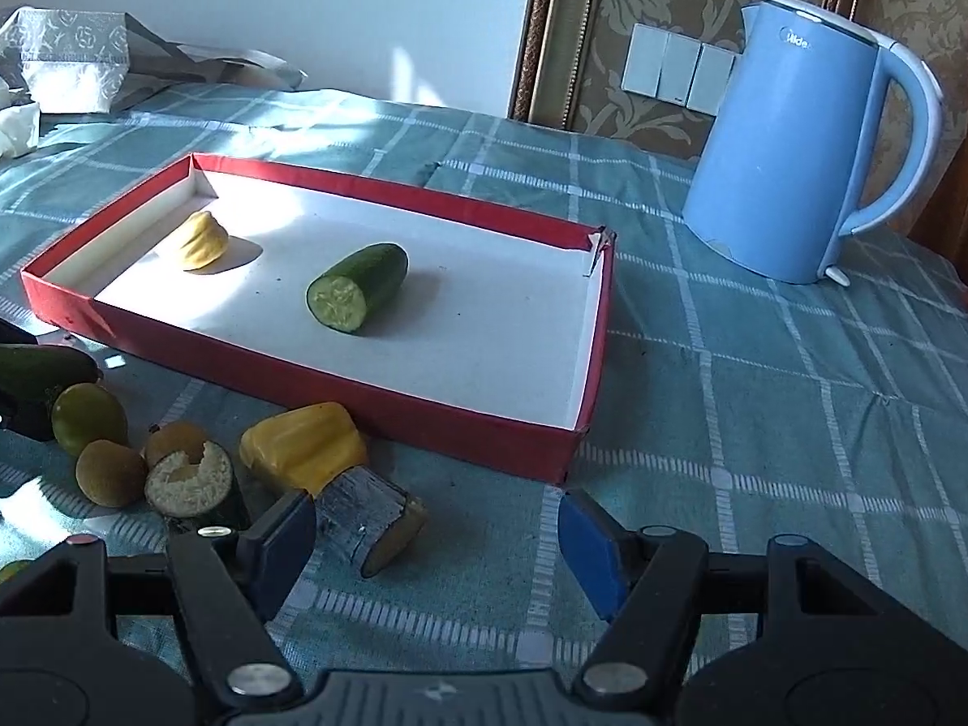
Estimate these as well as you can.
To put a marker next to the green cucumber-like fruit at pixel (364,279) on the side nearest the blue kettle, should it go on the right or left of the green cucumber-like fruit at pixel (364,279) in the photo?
right

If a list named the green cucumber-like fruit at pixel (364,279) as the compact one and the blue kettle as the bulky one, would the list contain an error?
no

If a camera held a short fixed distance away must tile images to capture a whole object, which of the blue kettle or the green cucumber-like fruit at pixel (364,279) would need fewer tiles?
the green cucumber-like fruit

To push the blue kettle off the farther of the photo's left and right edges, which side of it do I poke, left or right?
right

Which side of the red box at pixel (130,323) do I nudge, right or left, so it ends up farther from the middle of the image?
right

